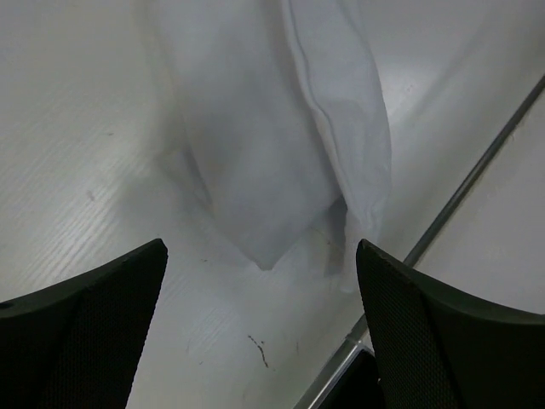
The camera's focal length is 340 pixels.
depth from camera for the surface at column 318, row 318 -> Roughly 13.0 in.
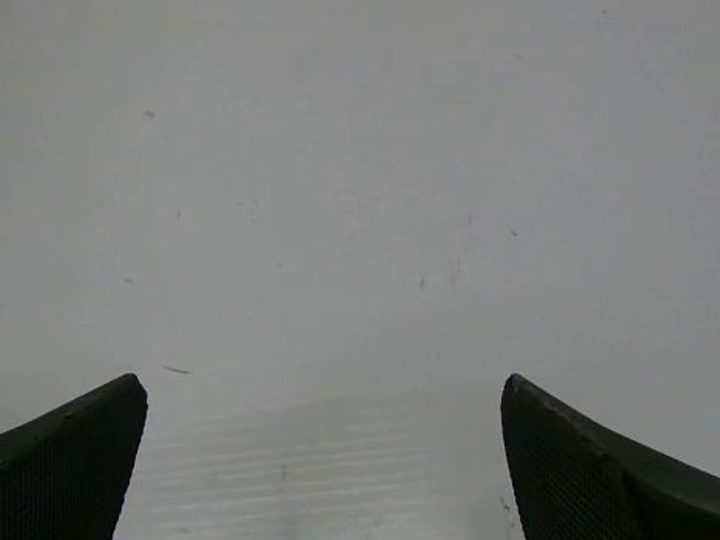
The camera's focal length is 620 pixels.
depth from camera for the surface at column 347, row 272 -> Roughly 11.0 in.
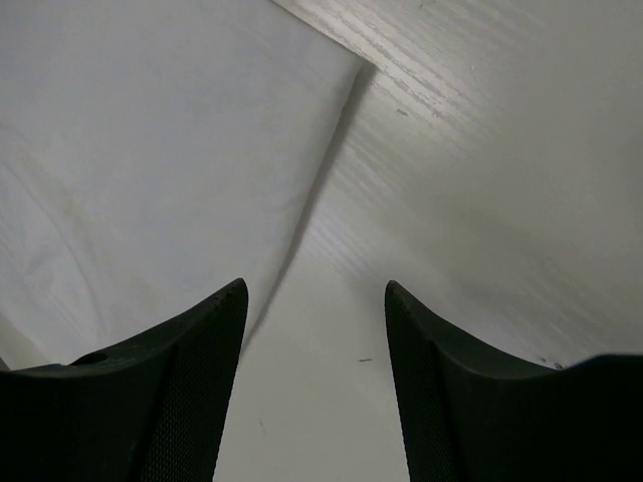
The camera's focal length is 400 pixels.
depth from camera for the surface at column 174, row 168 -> Roughly 9.3 in.
